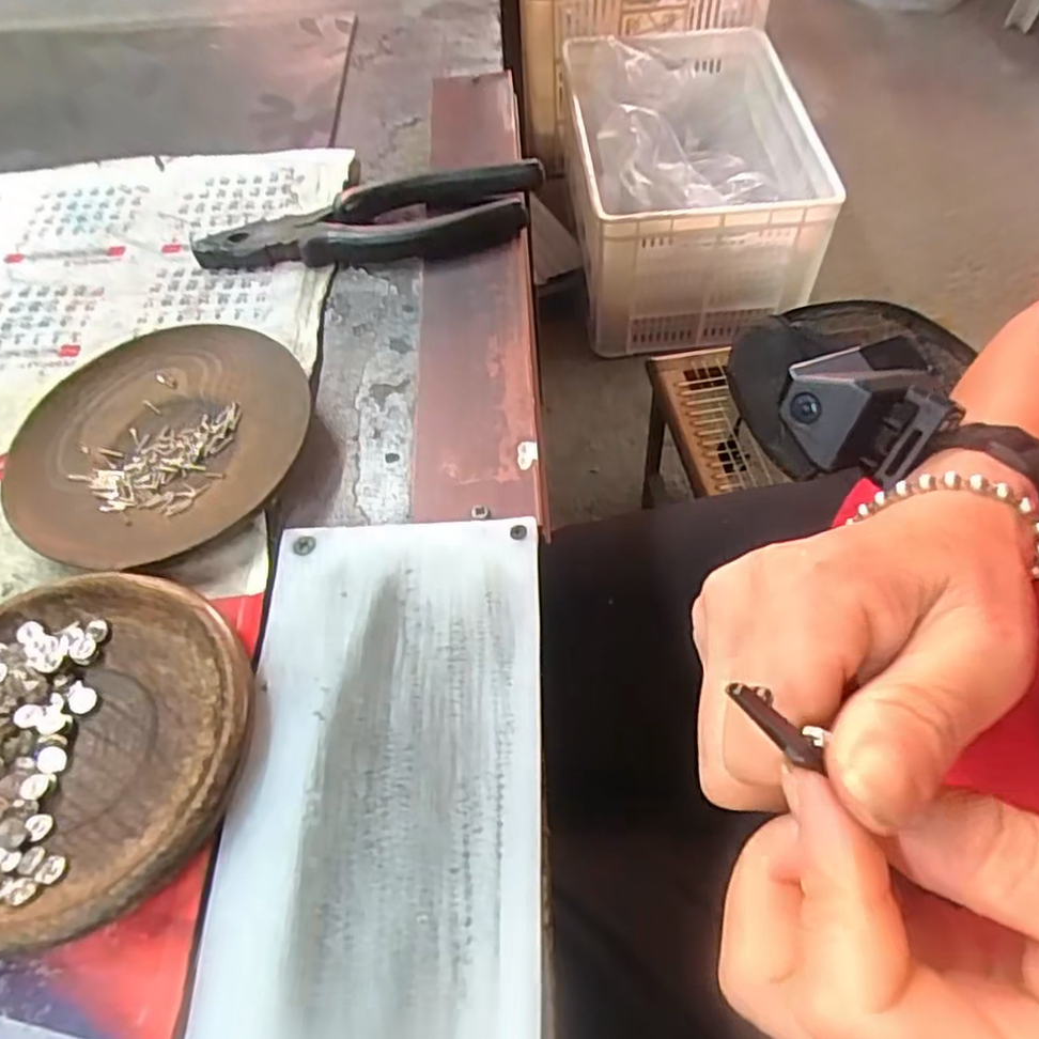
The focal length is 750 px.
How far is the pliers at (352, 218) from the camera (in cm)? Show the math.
Edge pixels: (191, 248), (524, 204)
Physical size parallel to the image plane ≈ 16.6 cm
Size in the image = √((524 - 191)² + (248 - 204)²) = 336 px
Depth = focal length · physical size / size in the image = 750 · 16.6 / 336 = 37.1 cm
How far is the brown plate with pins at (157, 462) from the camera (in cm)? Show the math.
Edge pixels: (10, 528), (303, 368)
Physical size parallel to the image plane ≈ 13.4 cm
Size in the image = √((303 - 10)² + (528 - 368)²) = 334 px
Depth = focal length · physical size / size in the image = 750 · 13.4 / 334 = 30.1 cm
